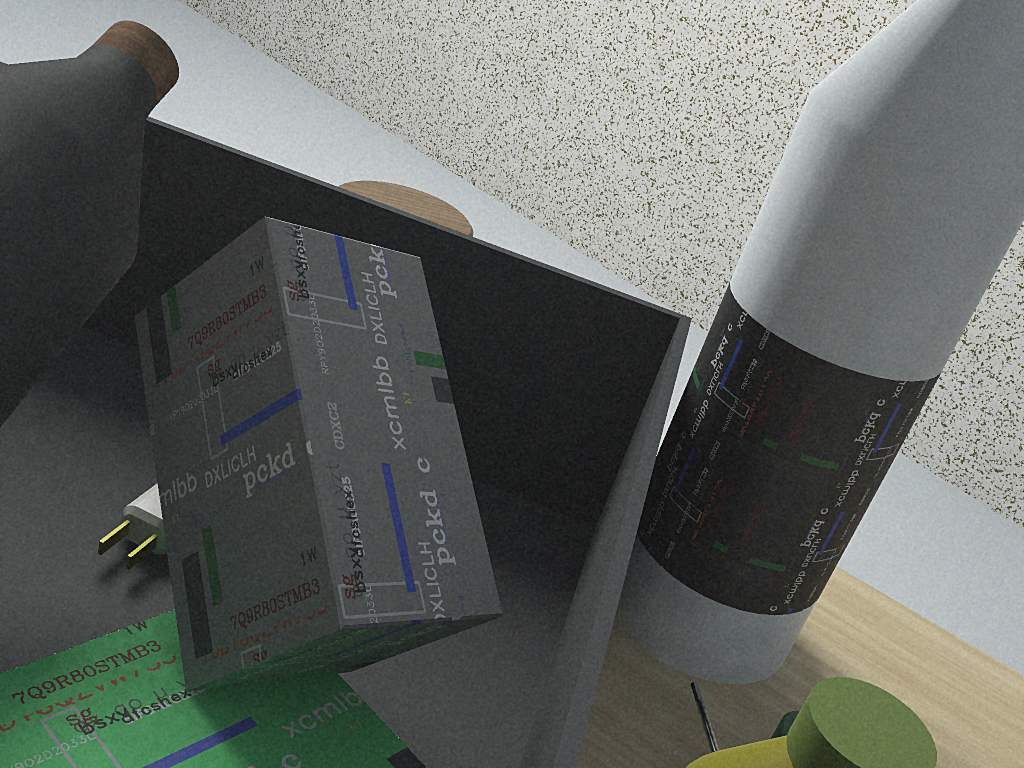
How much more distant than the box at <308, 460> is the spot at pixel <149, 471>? 7.0 inches
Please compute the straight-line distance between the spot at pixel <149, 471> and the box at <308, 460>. 8.0 inches
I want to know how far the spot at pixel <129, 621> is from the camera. 16.3 inches
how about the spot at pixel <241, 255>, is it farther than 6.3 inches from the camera yes
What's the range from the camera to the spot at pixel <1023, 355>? 100.1 inches
